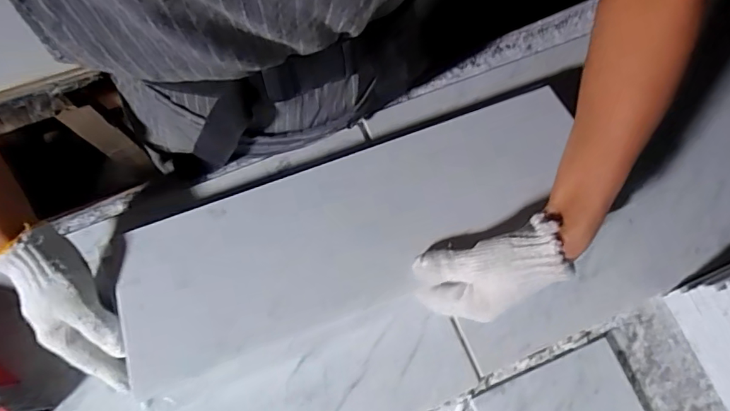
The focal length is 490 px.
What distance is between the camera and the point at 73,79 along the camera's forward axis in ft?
2.448

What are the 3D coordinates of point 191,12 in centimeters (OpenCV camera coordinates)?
(-8.8, -9.8, 25.5)

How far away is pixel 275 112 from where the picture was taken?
0.421 m

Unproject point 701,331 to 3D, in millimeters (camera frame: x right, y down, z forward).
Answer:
(337, 126, 481)

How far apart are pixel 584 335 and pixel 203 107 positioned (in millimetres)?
432

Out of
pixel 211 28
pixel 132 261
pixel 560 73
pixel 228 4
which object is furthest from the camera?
pixel 560 73

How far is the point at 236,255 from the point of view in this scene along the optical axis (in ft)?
1.452

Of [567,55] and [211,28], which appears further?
[567,55]

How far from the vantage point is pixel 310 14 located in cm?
28.2

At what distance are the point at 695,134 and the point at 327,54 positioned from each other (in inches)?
18.51

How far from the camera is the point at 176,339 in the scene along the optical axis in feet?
1.335

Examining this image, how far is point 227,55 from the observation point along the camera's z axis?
0.297 meters

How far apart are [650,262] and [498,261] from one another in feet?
0.851

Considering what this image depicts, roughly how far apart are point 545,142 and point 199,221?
0.342 m

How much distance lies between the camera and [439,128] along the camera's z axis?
497 mm

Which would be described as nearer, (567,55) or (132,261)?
(132,261)

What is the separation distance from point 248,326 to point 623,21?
1.183 feet

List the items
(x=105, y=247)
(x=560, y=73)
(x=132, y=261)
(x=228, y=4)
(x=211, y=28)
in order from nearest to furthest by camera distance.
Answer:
(x=228, y=4), (x=211, y=28), (x=132, y=261), (x=105, y=247), (x=560, y=73)

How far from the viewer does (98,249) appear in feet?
1.648

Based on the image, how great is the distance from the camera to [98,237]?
1.679 ft

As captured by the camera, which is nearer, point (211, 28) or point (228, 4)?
point (228, 4)

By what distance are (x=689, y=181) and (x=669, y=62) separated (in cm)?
30.2

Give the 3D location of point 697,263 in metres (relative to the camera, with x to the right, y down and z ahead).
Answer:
(0.361, 0.063, 0.524)
